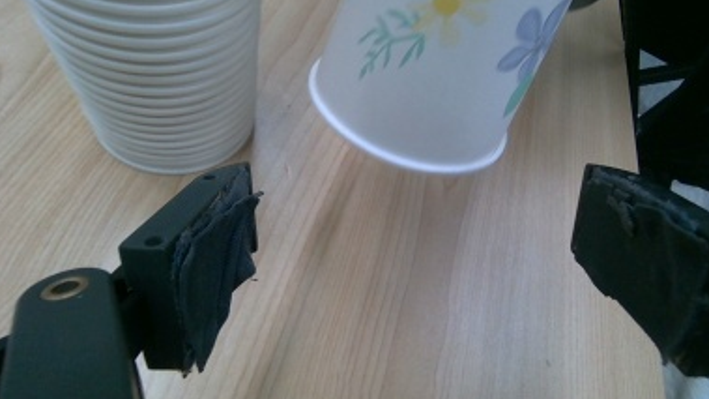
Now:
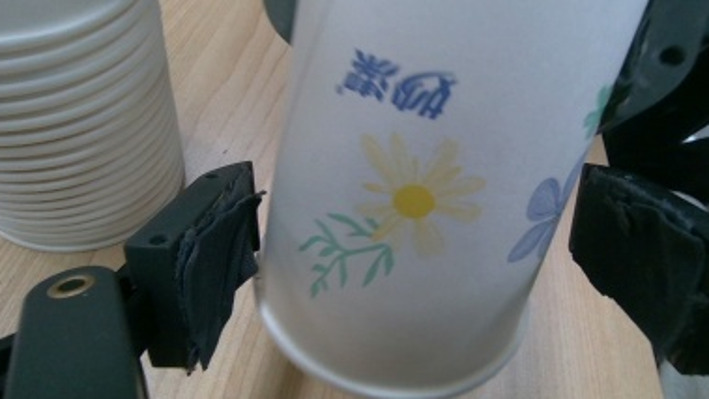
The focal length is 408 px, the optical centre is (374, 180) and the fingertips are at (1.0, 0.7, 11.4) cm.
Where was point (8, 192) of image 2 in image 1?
[123, 112]
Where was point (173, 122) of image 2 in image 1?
[254, 74]
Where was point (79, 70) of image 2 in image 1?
[195, 21]
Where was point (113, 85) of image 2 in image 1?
[222, 35]
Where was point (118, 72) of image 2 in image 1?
[227, 25]
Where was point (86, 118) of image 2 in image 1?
[195, 61]
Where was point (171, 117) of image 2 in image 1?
[254, 69]
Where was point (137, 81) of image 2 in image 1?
[238, 36]
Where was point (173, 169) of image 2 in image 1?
[249, 114]
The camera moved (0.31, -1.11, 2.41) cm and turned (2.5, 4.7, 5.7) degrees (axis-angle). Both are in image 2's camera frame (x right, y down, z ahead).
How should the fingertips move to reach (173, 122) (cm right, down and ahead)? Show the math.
In image 1: (254, 74)
Lens distortion: small
Without the rotation = (254, 74) rotated by (-2.5, -4.7, -5.7) degrees = (209, 104)
Disparity in x = 209 - 173 = 36 px
Pixels from centre = 209 - 374 = -165 px
Depth = (focal length · move right - pixels from centre · move ahead) / disparity = (408 · 0.31 - (-165) · 2.41) / 36 = (126.48 - (-397.65)) / 36 = 524.13 / 36 = 14.6 cm
Right of the camera = (x - centre x) · depth / focal length = (173 - 374) · 14.6 / 408 = -7.2 cm
Down from the camera = (y - centre y) · depth / focal length = (122 - 180) · 14.6 / 408 = -2.1 cm
From the fingertips = (right, down, depth) - fingertips = (-7.2, -2.1, 14.6) - (1.0, 0.7, 11.4) = (-8.2, -2.8, 3.2) cm
Would closing now pinch that exact spot? no
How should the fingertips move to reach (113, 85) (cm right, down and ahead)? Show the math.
In image 1: (222, 35)
Lens distortion: small
Without the rotation = (222, 35) rotated by (-2.5, -4.7, -5.7) degrees = (172, 68)
Disparity in x = 172 - 113 = 59 px
Pixels from centre = 172 - 374 = -202 px
Depth = (focal length · move right - pixels from centre · move ahead) / disparity = (408 · 0.31 - (-202) · 2.41) / 59 = (126.48 - (-486.82)) / 59 = 613.3 / 59 = 10.4 cm
Right of the camera = (x - centre x) · depth / focal length = (113 - 374) · 10.4 / 408 = -6.7 cm
Down from the camera = (y - centre y) · depth / focal length = (85 - 180) · 10.4 / 408 = -2.4 cm
From the fingertips = (right, down, depth) - fingertips = (-6.7, -2.4, 10.4) - (1.0, 0.7, 11.4) = (-7.7, -3.1, -1.0) cm
Would closing now pinch that exact spot? no
